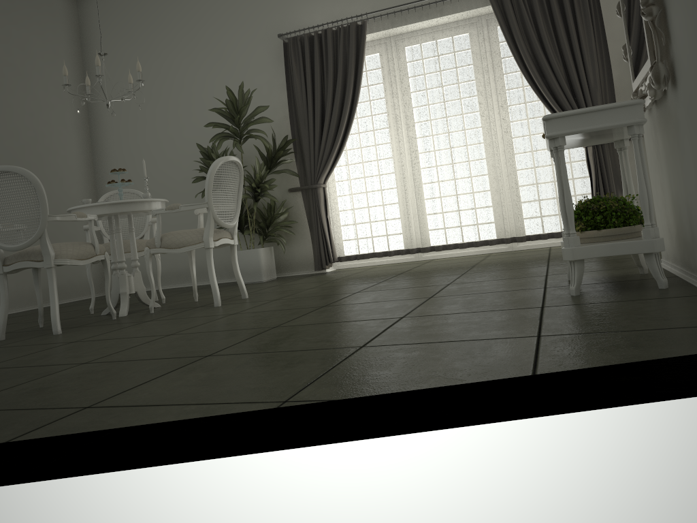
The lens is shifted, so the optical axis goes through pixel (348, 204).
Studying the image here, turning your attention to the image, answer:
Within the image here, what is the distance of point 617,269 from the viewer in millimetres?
3434

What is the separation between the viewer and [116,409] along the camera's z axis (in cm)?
162

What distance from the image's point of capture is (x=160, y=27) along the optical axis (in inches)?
290

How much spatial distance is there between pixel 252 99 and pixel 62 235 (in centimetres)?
275

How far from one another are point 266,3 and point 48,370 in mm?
5409

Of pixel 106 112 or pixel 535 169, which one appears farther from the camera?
pixel 106 112

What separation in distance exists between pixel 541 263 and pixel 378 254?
2.22 m

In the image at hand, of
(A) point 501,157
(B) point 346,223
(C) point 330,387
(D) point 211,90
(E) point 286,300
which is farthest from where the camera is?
(D) point 211,90

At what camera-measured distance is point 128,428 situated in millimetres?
1778

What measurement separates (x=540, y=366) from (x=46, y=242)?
126 inches

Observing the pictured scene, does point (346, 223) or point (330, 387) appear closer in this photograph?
point (330, 387)

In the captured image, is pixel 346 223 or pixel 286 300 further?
pixel 346 223

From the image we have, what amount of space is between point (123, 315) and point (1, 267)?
89 centimetres

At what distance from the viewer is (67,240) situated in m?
7.11

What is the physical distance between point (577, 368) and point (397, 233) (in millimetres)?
4921

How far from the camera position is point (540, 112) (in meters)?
5.90

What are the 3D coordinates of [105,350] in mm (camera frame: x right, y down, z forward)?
(-1114, 666, 2750)

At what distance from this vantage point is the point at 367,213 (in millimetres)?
6453

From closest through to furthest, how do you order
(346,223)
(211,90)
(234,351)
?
(234,351) < (346,223) < (211,90)

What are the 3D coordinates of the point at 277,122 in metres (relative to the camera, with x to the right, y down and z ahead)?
(-0.81, -0.94, 6.85)

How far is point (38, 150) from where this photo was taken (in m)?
6.89

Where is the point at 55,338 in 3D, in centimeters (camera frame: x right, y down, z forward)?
(-170, 78, 350)

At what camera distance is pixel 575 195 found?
5.79m
